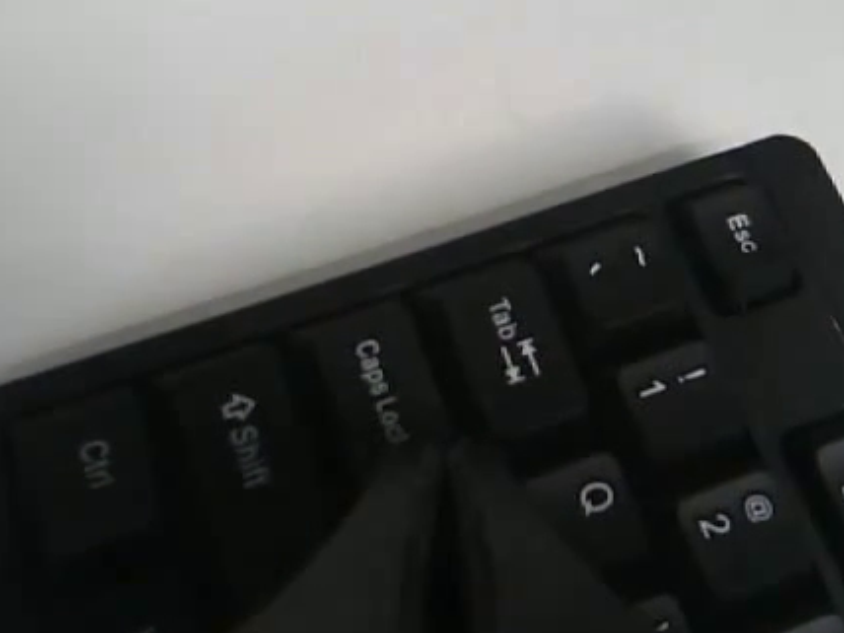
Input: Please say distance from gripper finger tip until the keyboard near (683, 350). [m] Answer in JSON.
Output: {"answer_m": 0.044}
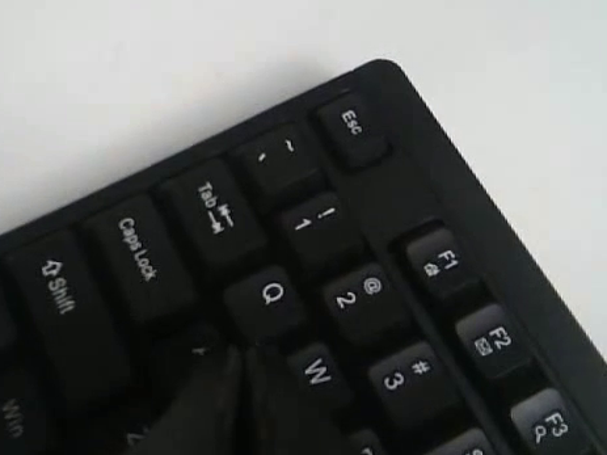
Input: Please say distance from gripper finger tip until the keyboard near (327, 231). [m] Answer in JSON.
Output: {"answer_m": 0.047}
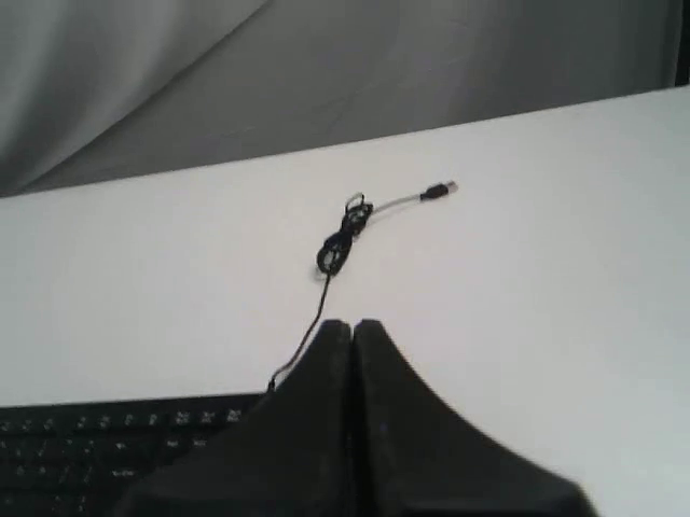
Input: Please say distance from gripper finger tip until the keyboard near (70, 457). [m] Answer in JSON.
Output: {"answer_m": 0.329}
